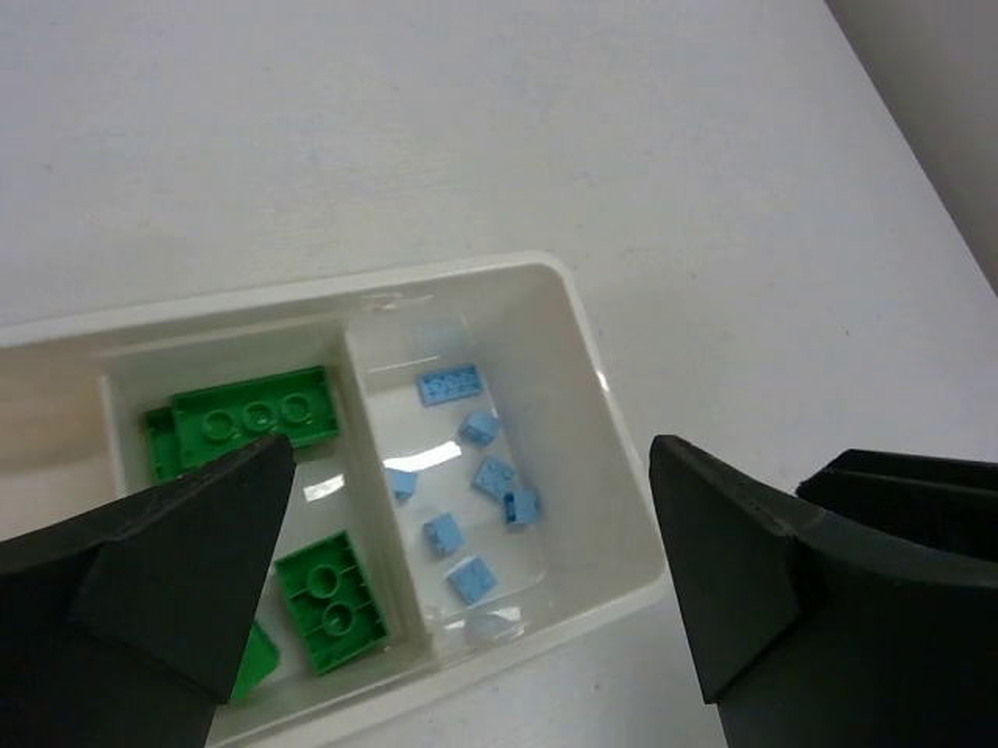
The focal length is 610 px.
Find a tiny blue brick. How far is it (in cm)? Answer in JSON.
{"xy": [445, 385], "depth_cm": 31.7}
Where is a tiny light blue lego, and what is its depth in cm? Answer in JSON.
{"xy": [442, 530], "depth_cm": 28.9}
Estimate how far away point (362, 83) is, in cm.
37.2
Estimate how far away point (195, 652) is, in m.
0.10
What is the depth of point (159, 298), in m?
0.29
